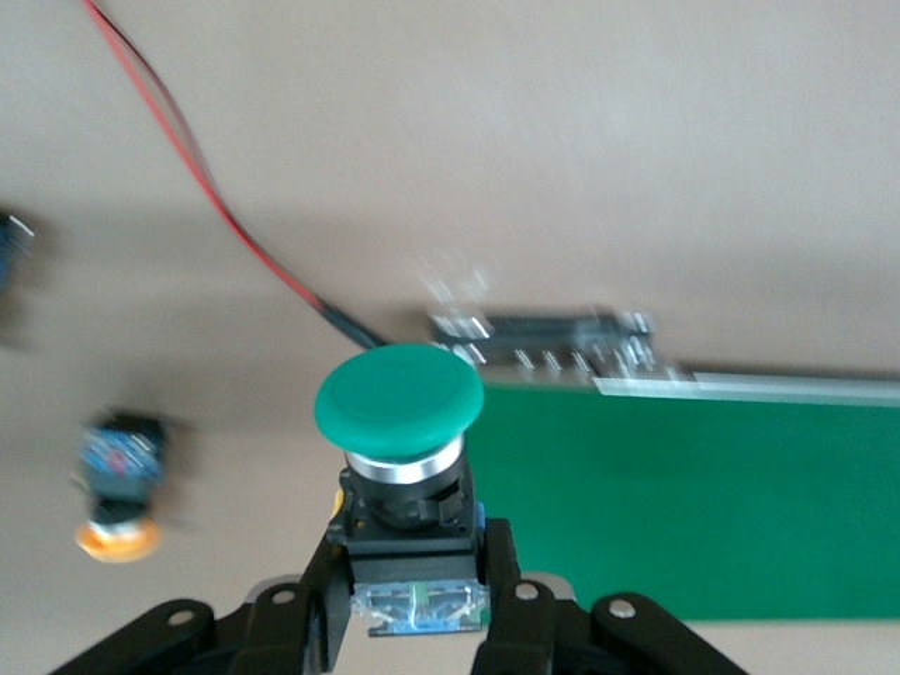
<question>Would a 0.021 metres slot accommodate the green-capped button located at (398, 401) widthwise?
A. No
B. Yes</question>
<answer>A</answer>
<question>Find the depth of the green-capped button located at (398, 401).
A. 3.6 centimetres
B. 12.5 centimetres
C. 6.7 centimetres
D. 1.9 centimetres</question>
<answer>B</answer>
